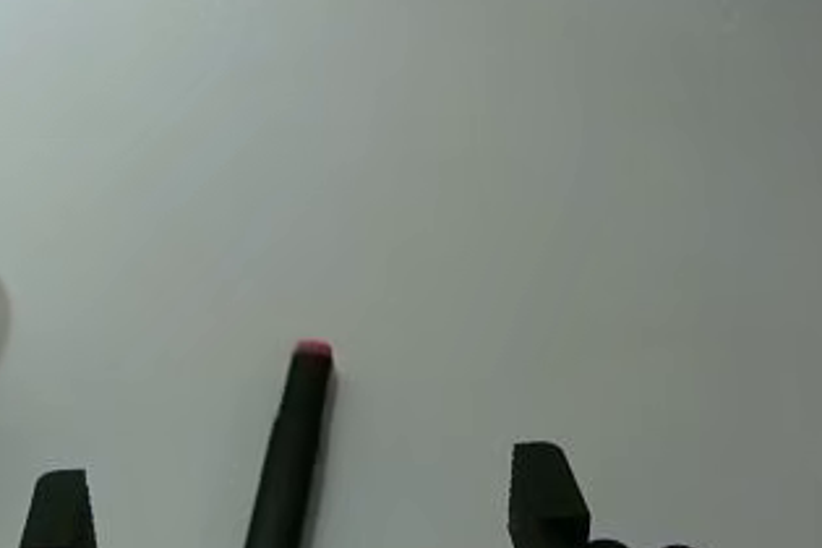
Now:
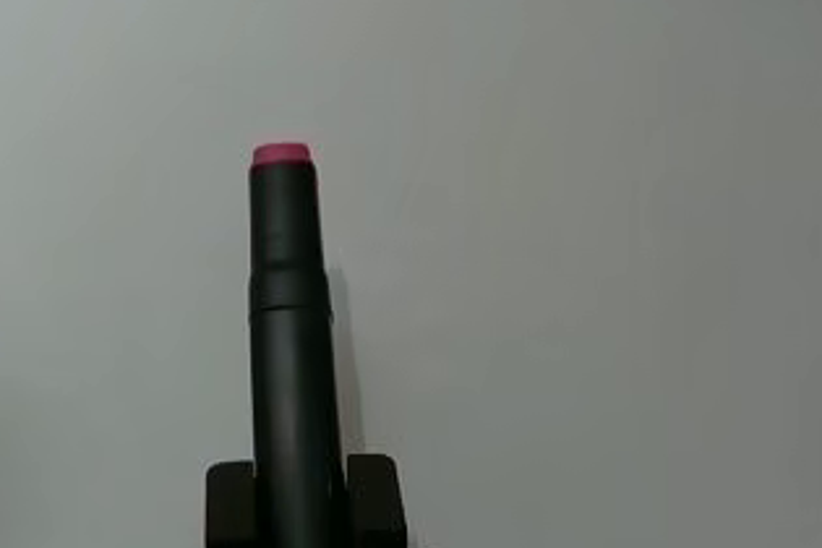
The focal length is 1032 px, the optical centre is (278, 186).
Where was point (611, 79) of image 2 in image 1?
[515, 197]
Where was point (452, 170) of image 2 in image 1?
[377, 257]
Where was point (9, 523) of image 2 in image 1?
[2, 485]
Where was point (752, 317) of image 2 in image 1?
[595, 384]
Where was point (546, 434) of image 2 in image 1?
[416, 457]
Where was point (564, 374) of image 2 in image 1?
[438, 415]
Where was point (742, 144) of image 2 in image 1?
[611, 254]
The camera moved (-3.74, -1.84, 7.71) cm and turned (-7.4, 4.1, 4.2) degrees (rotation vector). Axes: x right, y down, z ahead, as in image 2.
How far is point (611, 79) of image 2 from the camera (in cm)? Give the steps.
In image 1: (515, 197)
Lens distortion: small
Without the rotation = (515, 197) rotated by (7.4, -4.1, -4.2) degrees = (435, 49)
Parallax in x = 435 - 611 = -176 px
Pixels from centre = 435 - 278 = 157 px
Depth = (focal length × move right - pixels from centre × move ahead) / parallax = (1032 × (-3.74) - 157 × 7.71) / (-176) = (-3859.68 - 1210.47) / (-176) = -5070.15 / (-176) = 28.8 cm
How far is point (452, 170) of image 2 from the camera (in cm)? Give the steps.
In image 1: (377, 257)
Lens distortion: small
Without the rotation = (377, 257) rotated by (7.4, -4.1, -4.2) degrees = (303, 119)
Parallax in x = 303 - 452 = -149 px
Pixels from centre = 303 - 278 = 25 px
Depth = (focal length × move right - pixels from centre × move ahead) / parallax = (1032 × (-3.74) - 25 × 7.71) / (-149) = (-3859.68 - 192.75) / (-149) = -4052.43 / (-149) = 27.2 cm
